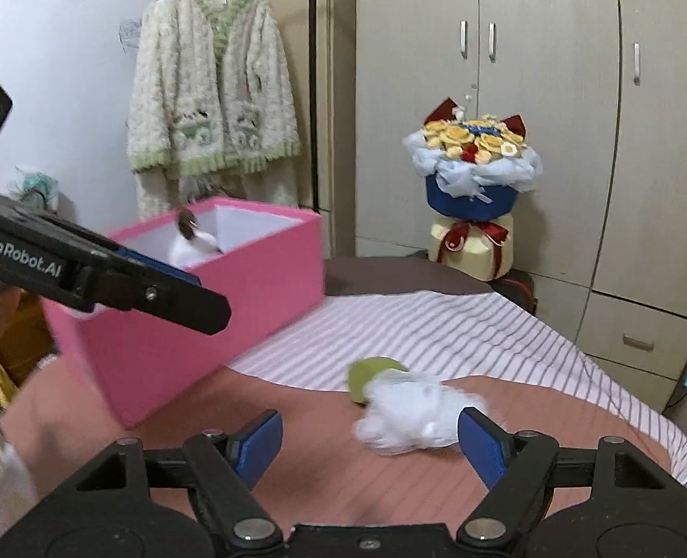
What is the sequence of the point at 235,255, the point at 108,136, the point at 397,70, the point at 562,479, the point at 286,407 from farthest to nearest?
the point at 108,136
the point at 397,70
the point at 235,255
the point at 286,407
the point at 562,479

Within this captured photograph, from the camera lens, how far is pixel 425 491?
0.753 feet

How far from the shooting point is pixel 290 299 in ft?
1.397

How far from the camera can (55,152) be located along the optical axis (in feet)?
3.897

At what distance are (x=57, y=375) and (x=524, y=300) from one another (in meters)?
0.869

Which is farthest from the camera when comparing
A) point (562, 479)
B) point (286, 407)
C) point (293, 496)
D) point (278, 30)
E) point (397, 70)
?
point (278, 30)

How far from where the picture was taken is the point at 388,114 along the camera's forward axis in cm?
101.0

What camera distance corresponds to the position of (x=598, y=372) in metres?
0.367

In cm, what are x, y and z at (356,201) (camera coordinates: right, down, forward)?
(3.9, -23.4, 116.8)

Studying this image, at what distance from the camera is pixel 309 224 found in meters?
0.423

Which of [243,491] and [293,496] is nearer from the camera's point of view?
[243,491]

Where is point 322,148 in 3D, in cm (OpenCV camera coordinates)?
(-7.6, -44.9, 129.4)

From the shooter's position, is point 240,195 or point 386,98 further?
point 240,195

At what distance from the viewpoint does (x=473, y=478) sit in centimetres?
23.7

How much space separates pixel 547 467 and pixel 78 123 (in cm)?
175.2

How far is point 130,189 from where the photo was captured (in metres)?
1.506

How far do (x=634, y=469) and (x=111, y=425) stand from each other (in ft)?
1.178

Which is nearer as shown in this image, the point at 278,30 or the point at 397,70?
the point at 397,70

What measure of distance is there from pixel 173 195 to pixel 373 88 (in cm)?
67.4

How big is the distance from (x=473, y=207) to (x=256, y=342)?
0.528 meters

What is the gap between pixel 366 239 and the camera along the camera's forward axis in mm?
1192

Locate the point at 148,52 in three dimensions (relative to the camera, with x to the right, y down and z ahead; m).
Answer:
(-0.559, -0.665, 0.879)

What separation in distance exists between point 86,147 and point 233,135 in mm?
739
